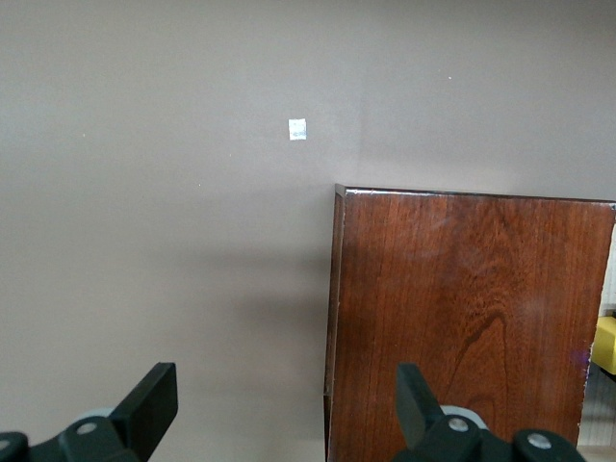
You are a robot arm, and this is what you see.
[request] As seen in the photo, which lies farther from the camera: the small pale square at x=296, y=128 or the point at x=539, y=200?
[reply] small pale square at x=296, y=128
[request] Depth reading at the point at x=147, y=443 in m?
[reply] 0.128
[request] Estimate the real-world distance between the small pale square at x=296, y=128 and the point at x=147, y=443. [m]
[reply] 0.470
